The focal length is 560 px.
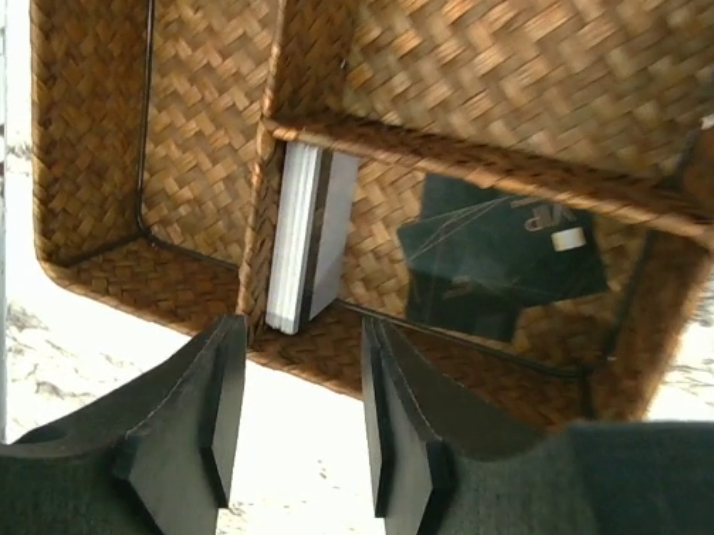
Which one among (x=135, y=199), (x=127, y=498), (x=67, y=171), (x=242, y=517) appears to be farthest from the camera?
(x=242, y=517)

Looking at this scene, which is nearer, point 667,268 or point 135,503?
point 135,503

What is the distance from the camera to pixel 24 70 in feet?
1.085

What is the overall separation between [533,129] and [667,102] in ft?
0.170

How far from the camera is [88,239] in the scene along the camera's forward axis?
0.288 metres

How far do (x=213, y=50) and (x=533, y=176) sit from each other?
180mm

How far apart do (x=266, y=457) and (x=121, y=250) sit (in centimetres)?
15.5

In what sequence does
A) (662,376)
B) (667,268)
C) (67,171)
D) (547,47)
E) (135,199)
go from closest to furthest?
(662,376)
(667,268)
(547,47)
(67,171)
(135,199)

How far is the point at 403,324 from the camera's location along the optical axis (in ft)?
0.957

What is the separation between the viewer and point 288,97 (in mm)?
219

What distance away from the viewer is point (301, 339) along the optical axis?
0.854ft

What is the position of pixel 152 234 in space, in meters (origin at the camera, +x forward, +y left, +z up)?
(0.329, 0.124, 0.020)

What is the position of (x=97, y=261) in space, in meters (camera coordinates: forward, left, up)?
(0.288, 0.138, 0.003)

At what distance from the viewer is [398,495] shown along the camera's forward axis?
8.1 cm

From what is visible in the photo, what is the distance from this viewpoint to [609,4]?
22.2 centimetres

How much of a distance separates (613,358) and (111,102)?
273 mm

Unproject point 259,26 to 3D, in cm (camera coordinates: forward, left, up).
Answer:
(27.2, 4.9, 12.0)

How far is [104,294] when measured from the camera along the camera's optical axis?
260mm

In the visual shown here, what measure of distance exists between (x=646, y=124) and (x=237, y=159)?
19.5cm

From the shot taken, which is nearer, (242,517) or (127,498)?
(127,498)

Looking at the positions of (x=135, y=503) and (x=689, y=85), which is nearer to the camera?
(x=135, y=503)

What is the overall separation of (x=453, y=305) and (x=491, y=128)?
88 mm

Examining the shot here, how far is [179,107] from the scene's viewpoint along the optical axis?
0.983 ft
